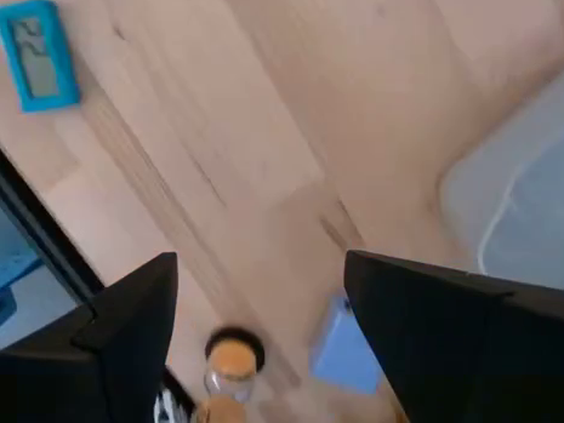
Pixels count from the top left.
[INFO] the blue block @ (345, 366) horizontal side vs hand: Right.
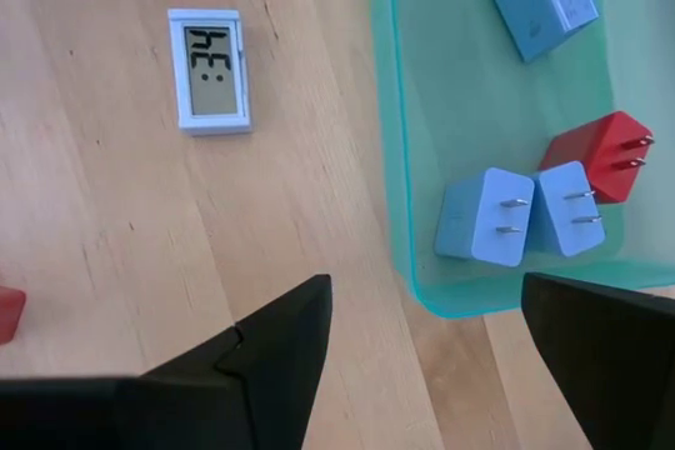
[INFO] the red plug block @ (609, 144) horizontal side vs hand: Right.
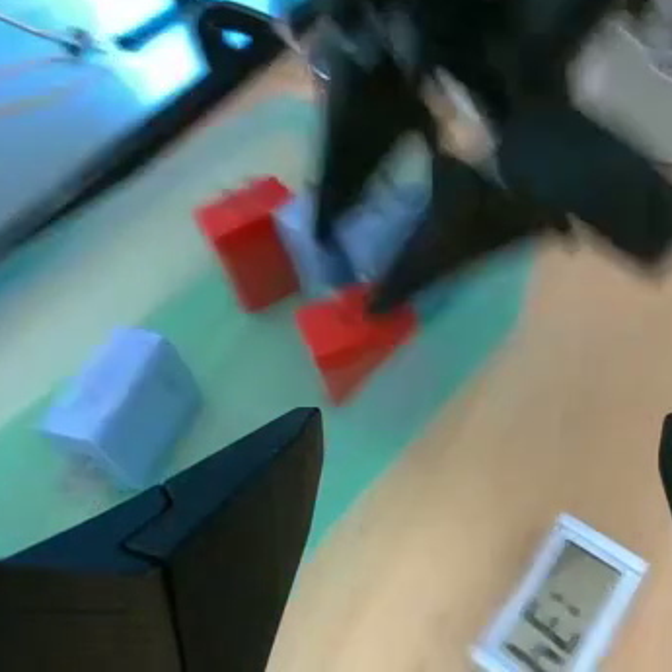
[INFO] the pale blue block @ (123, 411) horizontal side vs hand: Left.
